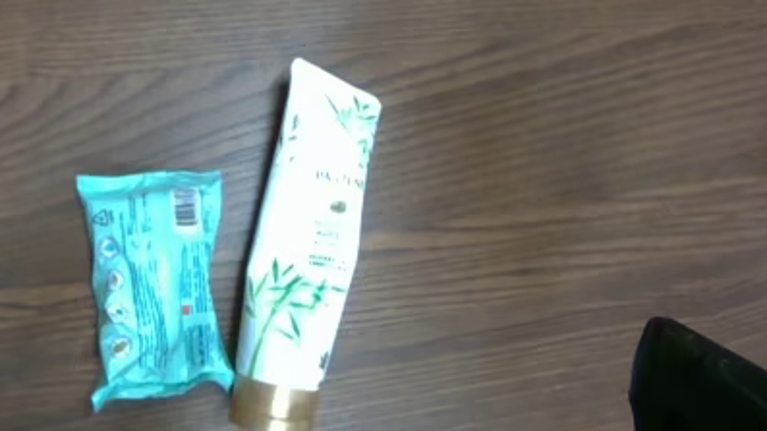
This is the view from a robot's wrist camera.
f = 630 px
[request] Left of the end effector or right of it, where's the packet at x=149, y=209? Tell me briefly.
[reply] Measured against the claw, the packet at x=149, y=209 lies left.
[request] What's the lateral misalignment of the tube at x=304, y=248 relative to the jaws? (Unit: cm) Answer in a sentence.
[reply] To line the gripper up with the tube at x=304, y=248, it needs to move 0.6 cm right.
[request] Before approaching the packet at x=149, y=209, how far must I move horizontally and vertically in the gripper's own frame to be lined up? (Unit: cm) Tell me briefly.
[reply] Move 8.4 cm left and 13.1 cm down.
